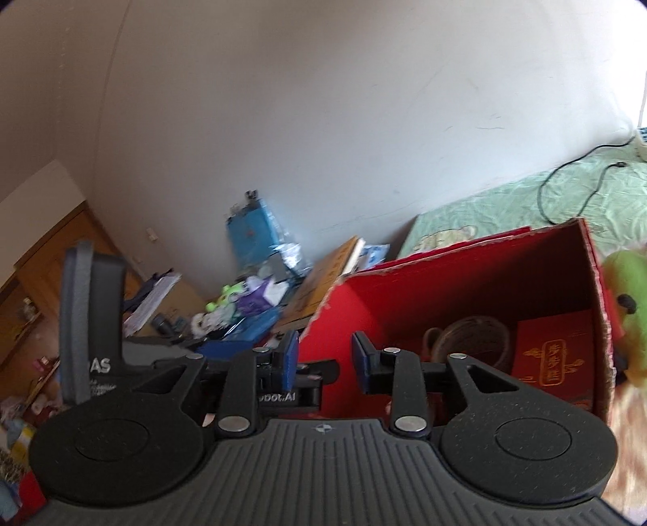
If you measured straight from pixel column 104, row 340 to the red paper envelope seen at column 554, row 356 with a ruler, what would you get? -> 32.1 cm
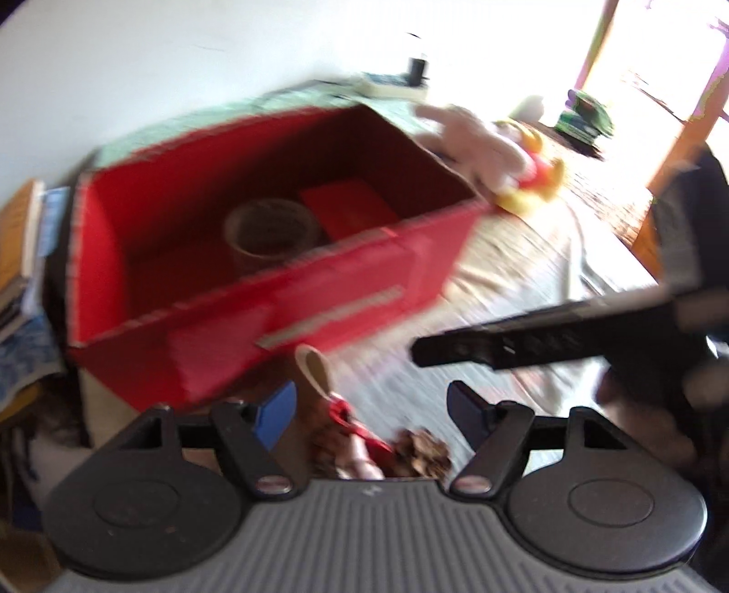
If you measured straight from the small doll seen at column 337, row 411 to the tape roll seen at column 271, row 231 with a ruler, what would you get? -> 20.3 cm
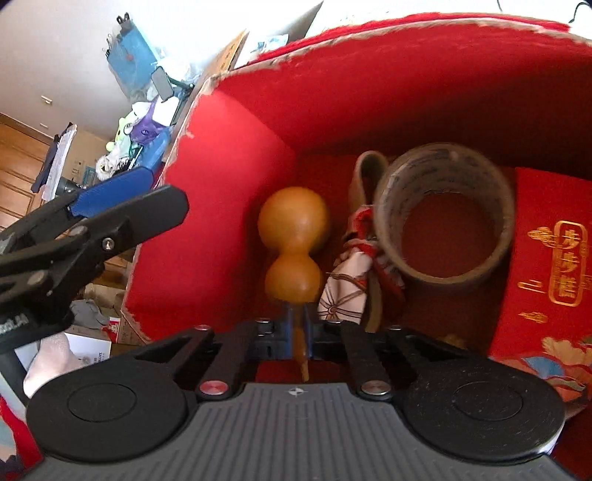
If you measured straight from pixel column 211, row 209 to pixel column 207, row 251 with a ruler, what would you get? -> 3.3 cm
